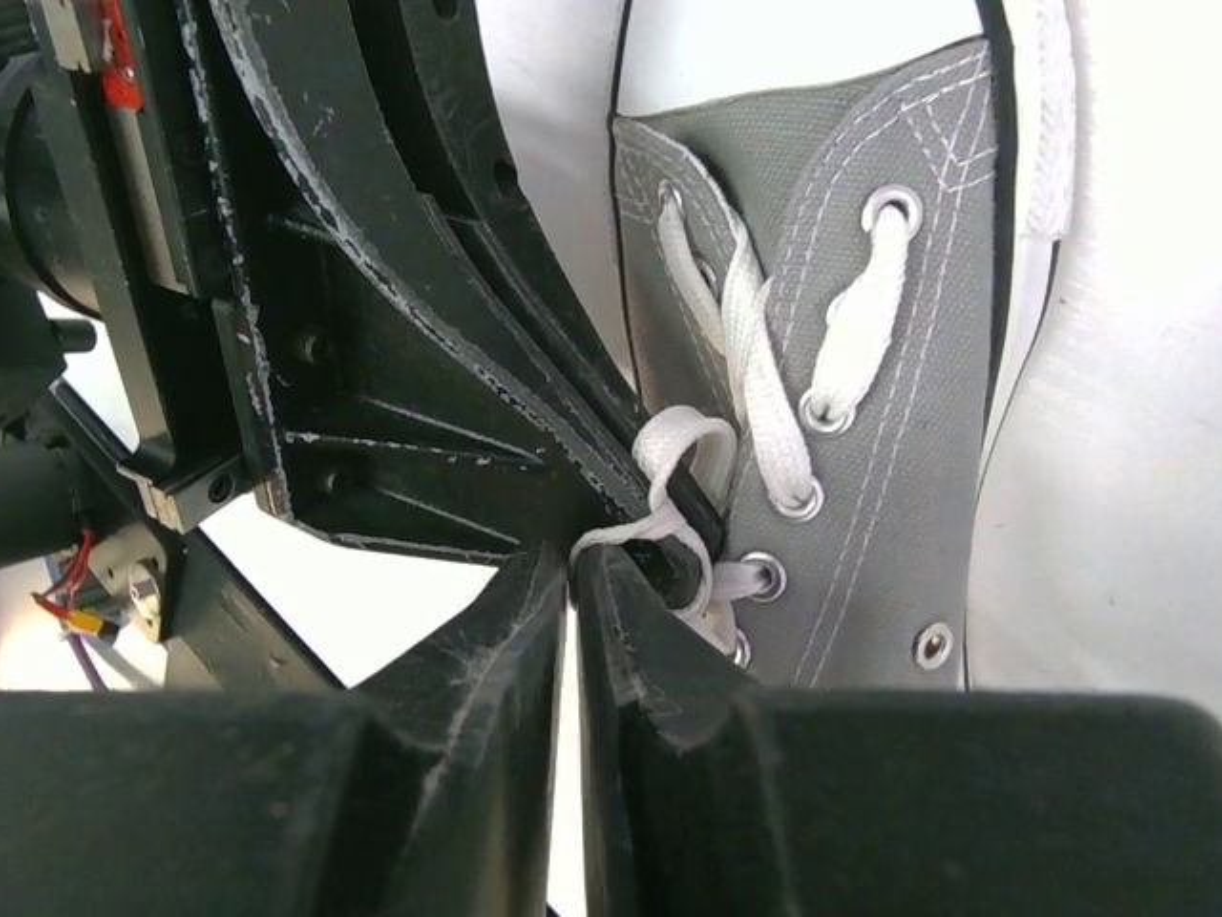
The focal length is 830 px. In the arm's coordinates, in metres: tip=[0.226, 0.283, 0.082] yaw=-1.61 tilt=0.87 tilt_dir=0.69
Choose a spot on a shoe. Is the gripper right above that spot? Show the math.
Shoe: at (842, 132)
Spot straight below the gripper: (568, 556)
Gap right in the image ≈ 0.034 m
Gap up in the image ≈ 0.072 m
Image right, in the arm's axes = (cos(yaw), sin(yaw)) = (cos(-1.61), sin(-1.61)) = (-0.039, -0.999)
Image up, in the arm's axes = (-sin(yaw), cos(yaw)) = (0.999, -0.039)
Move = gap right * image right + gap up * image up = 0.034 * (-0.039, -0.999) + 0.072 * (0.999, -0.039) = (0.071, -0.037) m
Target = tip + move = (0.226, 0.283) + (0.071, -0.037) = (0.297, 0.246) m
Length of the move = sqrt(0.071^2 + (-0.037)^2) = 0.080 m
Lined up (within 0.02 m)? 0.080 >= 0.02, so no
